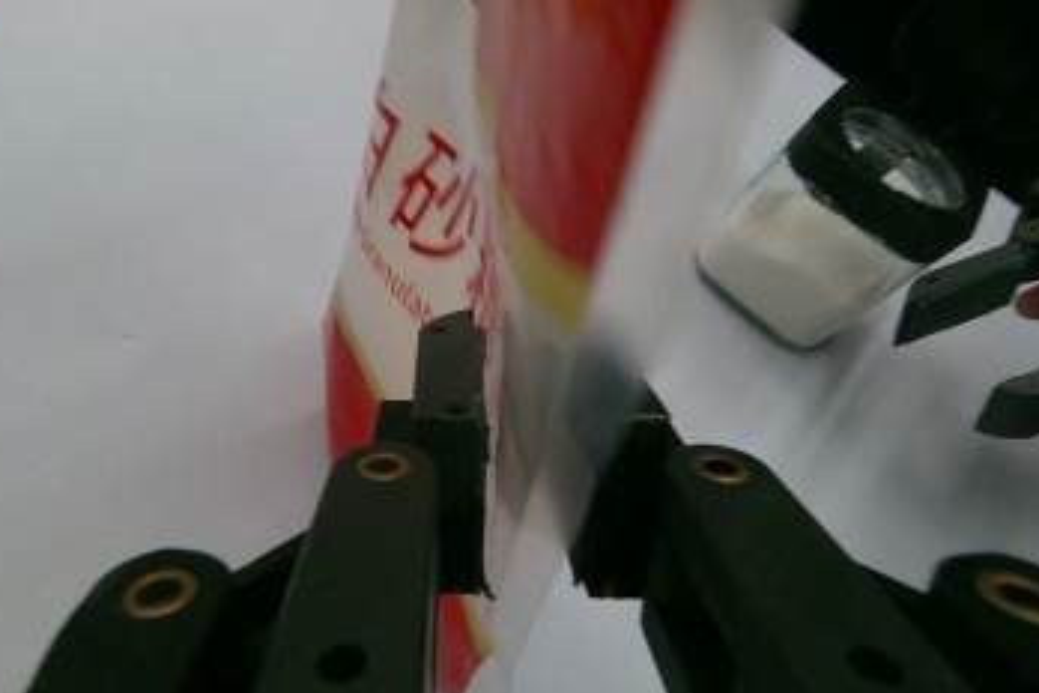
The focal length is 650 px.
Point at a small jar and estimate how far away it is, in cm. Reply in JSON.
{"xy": [861, 204], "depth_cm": 23.9}
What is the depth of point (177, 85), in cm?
26.5
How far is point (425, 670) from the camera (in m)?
0.05
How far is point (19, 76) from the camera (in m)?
0.24
